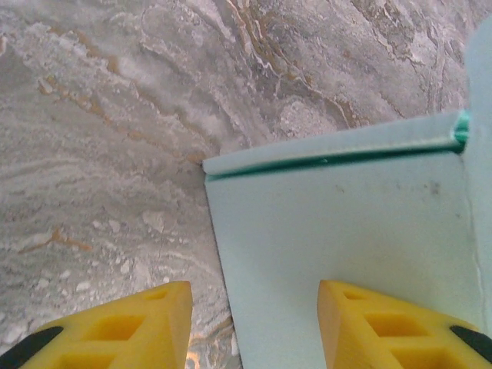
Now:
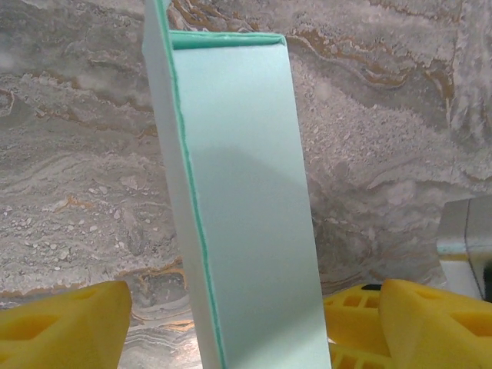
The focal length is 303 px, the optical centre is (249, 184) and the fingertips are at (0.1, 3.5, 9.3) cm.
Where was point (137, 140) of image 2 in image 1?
[177, 165]
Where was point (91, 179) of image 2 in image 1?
[100, 207]
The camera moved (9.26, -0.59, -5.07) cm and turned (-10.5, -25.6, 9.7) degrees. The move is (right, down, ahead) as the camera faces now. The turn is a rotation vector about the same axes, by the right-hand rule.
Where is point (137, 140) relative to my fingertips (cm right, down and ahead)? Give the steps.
In image 1: (177, 165)
Lens distortion: small
Corrected for the turn = (177, 165) rotated by (10.5, 25.6, -9.7) degrees = (307, 109)
Parallax in x = 307 - 137 = 170 px
Pixels from centre = 307 - 249 = 58 px
Depth = (focal length * move right - pixels from centre * move ahead) / parallax = (303 * 9.26 - 58 * (-5.07)) / 170 = (2805.78 - (-294.06)) / 170 = 3099.84 / 170 = 18.2 cm
Right of the camera = (x - centre x) * depth / focal length = (137 - 249) * 18.2 / 303 = -6.7 cm
Down from the camera = (y - centre y) * depth / focal length = (140 - 184) * 18.2 / 303 = -2.6 cm
Offset = (right, down, depth) - fingertips = (-6.7, -2.6, 18.2) - (0.1, 3.5, 9.3) = (-6.8, -6.1, 8.9) cm
Would closing now pinch that exact spot? no
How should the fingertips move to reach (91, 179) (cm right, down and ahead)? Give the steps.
In image 1: (100, 207)
Lens distortion: small
Corrected for the turn = (100, 207) rotated by (10.5, 25.6, -9.7) degrees = (247, 163)
Parallax in x = 247 - 91 = 156 px
Pixels from centre = 247 - 249 = -2 px
Depth = (focal length * move right - pixels from centre * move ahead) / parallax = (303 * 9.26 - (-2) * (-5.07)) / 156 = (2805.78 - 10.14) / 156 = 2795.64 / 156 = 17.9 cm
Right of the camera ≈ -9.5 cm
Down from the camera ≈ -0.3 cm
Offset = (right, down, depth) - fingertips = (-9.5, -0.3, 17.9) - (0.1, 3.5, 9.3) = (-9.6, -3.8, 8.6) cm
Would closing now pinch that exact spot? no
